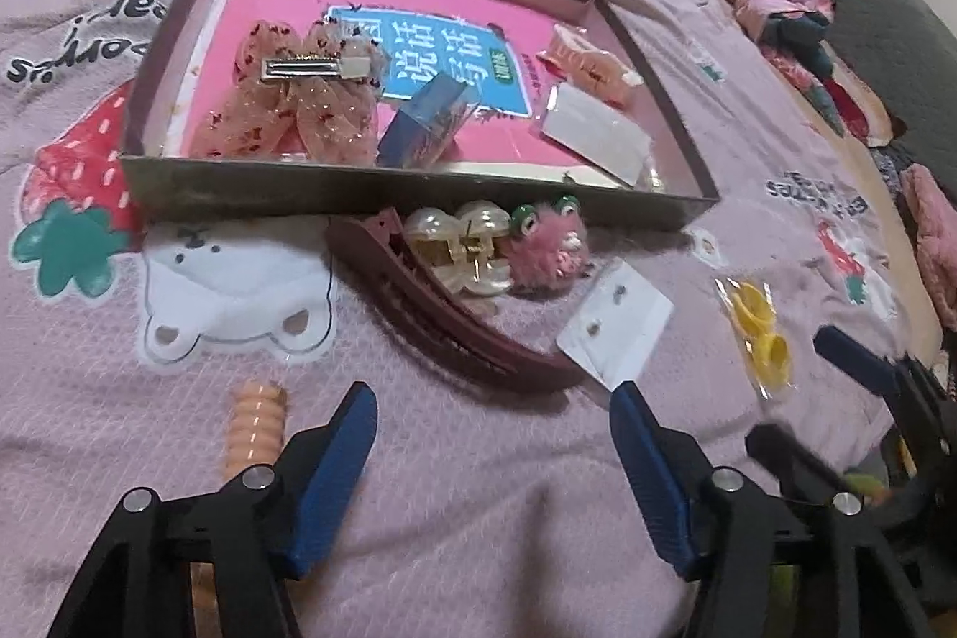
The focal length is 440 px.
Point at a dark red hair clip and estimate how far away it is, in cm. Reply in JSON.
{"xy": [447, 315], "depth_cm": 14.4}
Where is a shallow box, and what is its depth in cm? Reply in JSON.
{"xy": [411, 189], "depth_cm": 16.1}
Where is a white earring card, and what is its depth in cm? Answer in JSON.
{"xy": [617, 322], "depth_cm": 19.5}
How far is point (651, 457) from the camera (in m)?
0.08
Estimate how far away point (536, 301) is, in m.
0.19
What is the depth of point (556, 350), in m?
0.18
